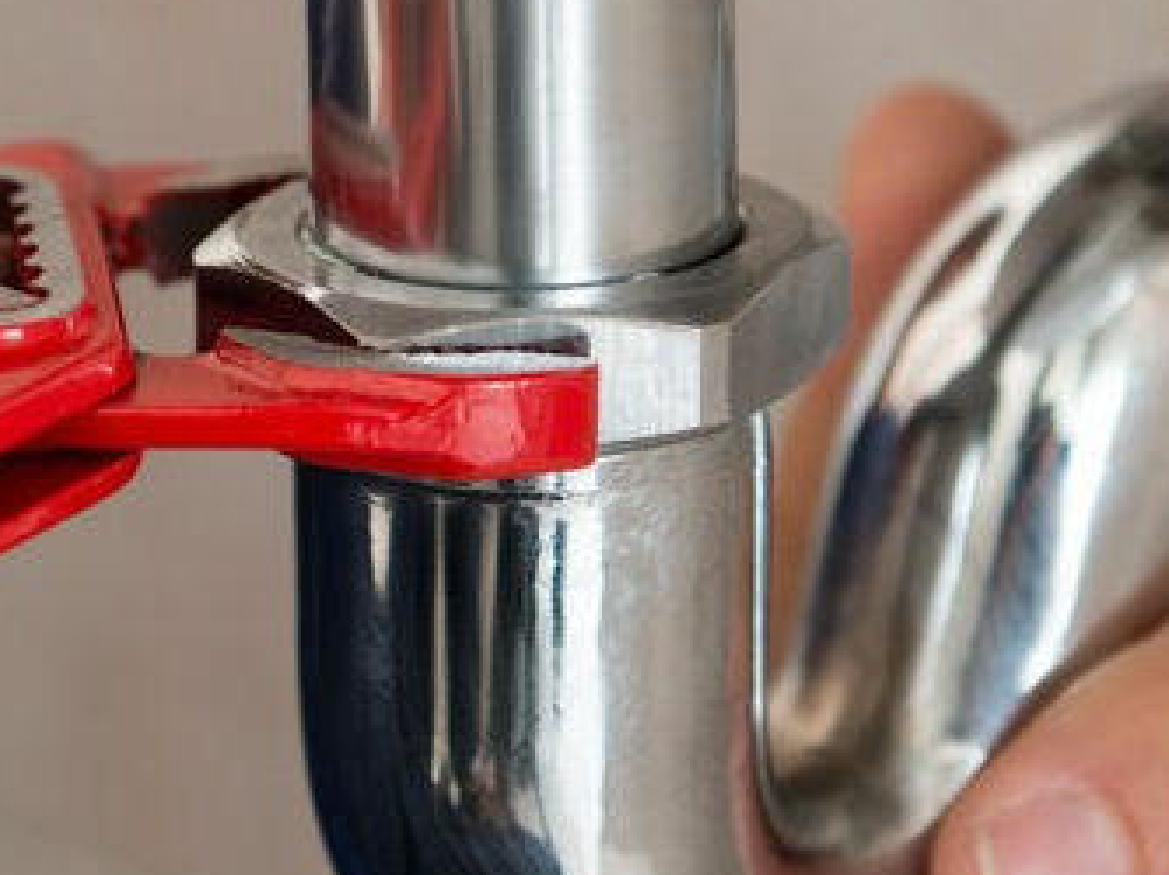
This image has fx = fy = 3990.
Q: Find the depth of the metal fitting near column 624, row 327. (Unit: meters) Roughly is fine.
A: 0.30
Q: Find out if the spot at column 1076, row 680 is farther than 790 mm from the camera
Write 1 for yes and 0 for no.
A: 0
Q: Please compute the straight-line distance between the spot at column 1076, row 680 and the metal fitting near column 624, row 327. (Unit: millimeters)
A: 80
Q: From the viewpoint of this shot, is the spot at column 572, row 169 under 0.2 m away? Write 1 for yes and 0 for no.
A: 0
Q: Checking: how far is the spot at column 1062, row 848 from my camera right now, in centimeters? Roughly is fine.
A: 34
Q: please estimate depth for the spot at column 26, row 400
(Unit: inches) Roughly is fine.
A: 11
